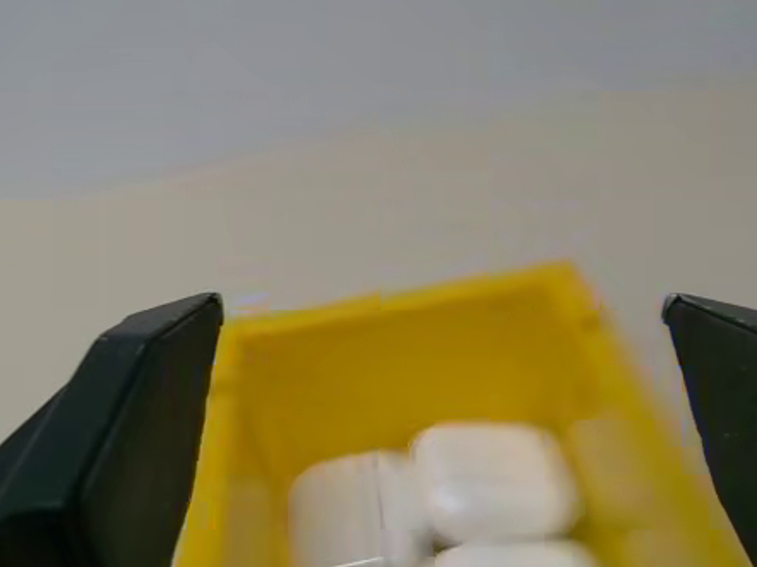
Check whether the white case at pixel x=495, y=480 measures more than 8 centimeters from side to side. Return JSON.

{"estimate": false}

How far into the scene is the white case at pixel x=495, y=480, counting from the camera? (Unit: cm) Return JSON.

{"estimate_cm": 20.7}

